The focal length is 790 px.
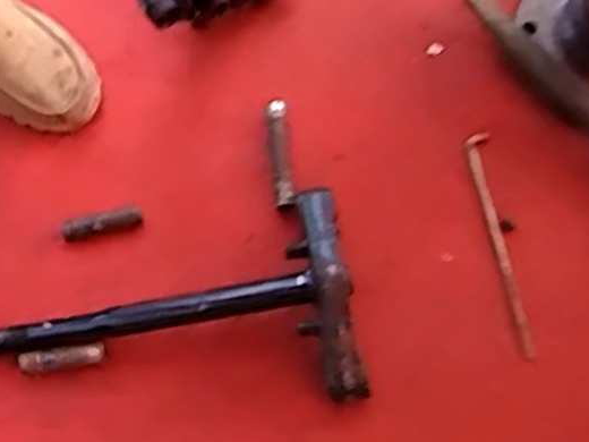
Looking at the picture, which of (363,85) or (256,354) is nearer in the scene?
(256,354)

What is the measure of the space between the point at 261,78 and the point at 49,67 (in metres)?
0.221

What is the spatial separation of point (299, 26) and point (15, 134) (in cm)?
33.4

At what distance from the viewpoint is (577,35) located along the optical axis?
84.2 cm

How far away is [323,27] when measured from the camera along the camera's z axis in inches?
35.25

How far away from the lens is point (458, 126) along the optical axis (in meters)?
0.841

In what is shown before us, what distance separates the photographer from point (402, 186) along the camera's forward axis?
32.19 inches

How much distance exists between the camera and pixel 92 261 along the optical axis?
0.804 metres

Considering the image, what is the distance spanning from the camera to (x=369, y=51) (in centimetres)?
87.8

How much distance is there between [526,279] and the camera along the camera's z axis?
2.617 ft

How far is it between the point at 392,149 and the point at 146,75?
0.286 m

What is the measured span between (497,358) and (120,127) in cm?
46.2

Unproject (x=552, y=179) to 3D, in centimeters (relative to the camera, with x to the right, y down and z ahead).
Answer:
(26.7, -4.3, 82.0)

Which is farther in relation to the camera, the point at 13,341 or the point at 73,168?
the point at 73,168

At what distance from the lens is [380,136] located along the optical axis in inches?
32.80

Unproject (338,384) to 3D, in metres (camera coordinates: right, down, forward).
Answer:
(0.039, 0.147, 0.712)

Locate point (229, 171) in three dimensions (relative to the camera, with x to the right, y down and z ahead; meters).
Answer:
(-0.068, -0.051, 0.825)

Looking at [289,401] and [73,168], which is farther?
[73,168]

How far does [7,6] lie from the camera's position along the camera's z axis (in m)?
0.825

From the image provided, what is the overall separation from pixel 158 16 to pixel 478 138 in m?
0.353

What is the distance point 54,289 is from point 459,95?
1.528 ft
